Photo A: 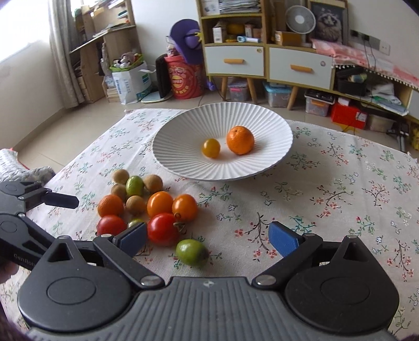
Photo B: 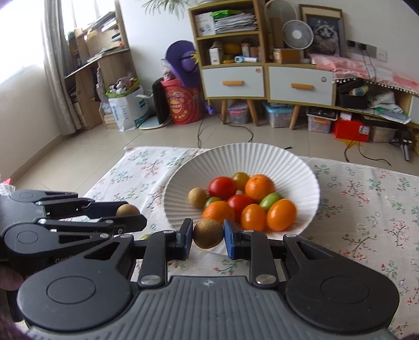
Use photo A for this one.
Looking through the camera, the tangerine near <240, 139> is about 266 mm away.
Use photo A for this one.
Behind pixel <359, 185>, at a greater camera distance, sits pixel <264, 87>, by 898 mm.
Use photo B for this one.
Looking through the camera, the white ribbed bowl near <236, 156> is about 320 mm away.
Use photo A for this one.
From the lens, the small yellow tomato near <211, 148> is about 280 mm away.
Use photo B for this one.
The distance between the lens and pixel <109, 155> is 1242 mm.
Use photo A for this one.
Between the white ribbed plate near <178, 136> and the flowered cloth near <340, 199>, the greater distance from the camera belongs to the white ribbed plate.
